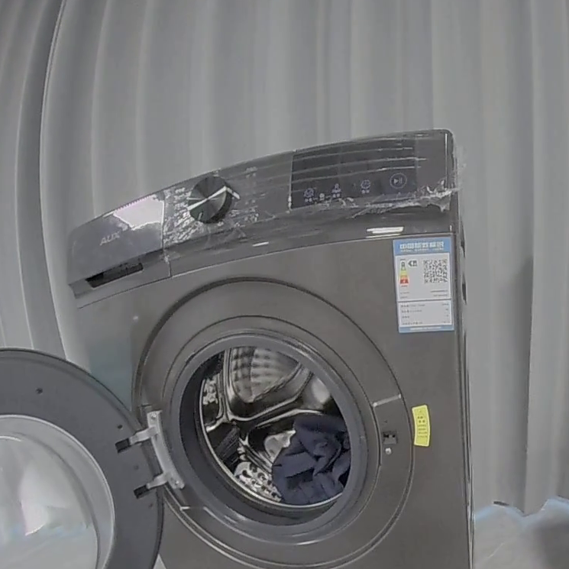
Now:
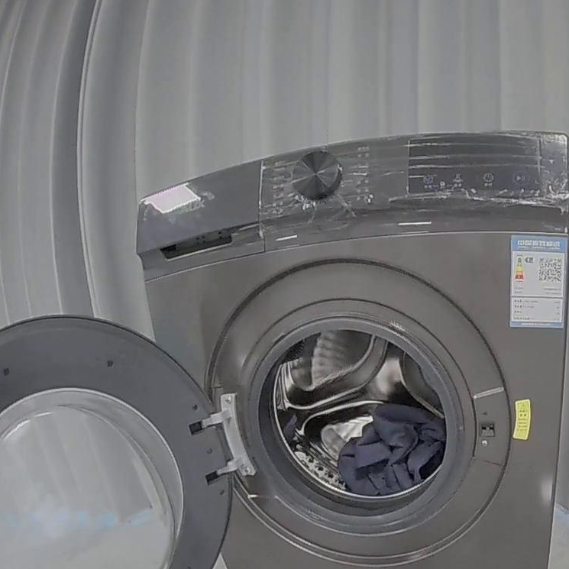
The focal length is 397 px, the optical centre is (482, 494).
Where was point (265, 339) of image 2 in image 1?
[179, 358]
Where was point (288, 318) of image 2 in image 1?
[198, 337]
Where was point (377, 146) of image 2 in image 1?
[263, 165]
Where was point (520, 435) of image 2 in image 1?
[421, 442]
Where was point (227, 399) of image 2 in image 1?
[152, 416]
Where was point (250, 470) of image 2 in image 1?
[179, 483]
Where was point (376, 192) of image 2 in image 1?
[261, 210]
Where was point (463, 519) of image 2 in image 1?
[377, 527]
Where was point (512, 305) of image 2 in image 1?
[399, 310]
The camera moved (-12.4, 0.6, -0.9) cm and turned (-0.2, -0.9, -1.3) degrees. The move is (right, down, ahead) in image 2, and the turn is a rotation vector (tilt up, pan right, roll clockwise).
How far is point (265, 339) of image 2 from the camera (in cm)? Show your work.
In image 1: (179, 358)
Lens distortion: too large to triangulate
Depth by eye ≈ 48.2 cm
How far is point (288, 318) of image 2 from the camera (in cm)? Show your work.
In image 1: (198, 337)
Lens distortion: too large to triangulate
Depth by eye ≈ 46.8 cm
